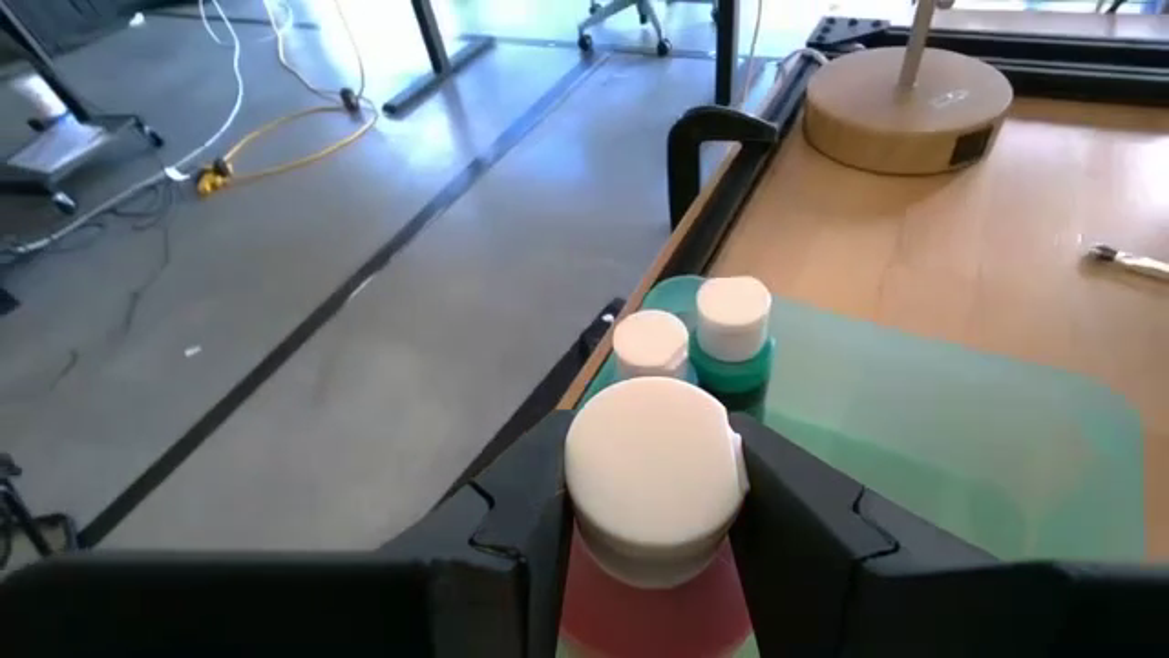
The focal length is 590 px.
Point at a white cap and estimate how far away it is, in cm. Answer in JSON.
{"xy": [733, 300], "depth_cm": 21.8}
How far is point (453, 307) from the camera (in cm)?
164.3
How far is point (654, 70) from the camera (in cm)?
250.0
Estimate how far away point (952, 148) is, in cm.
40.0
